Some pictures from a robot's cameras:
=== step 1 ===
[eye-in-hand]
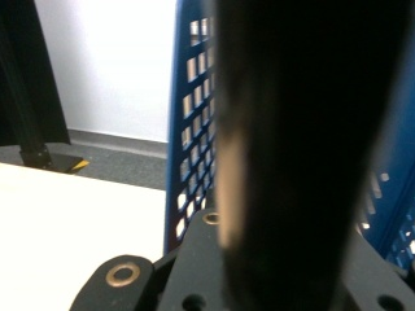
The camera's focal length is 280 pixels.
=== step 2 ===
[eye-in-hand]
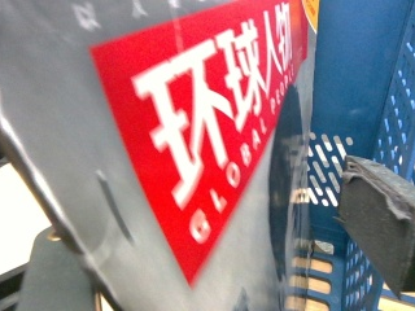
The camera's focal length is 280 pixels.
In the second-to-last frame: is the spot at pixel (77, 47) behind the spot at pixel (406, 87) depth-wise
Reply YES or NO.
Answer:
YES
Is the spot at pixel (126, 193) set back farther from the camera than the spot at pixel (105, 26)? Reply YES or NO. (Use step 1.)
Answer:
NO
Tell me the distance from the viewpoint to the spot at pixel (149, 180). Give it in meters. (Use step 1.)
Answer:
Estimated at 1.47m.
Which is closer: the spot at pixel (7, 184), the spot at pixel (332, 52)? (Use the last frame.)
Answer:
I'd say the spot at pixel (332, 52).
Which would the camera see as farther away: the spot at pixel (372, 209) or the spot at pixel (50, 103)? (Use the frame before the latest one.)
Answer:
It would be the spot at pixel (50, 103).
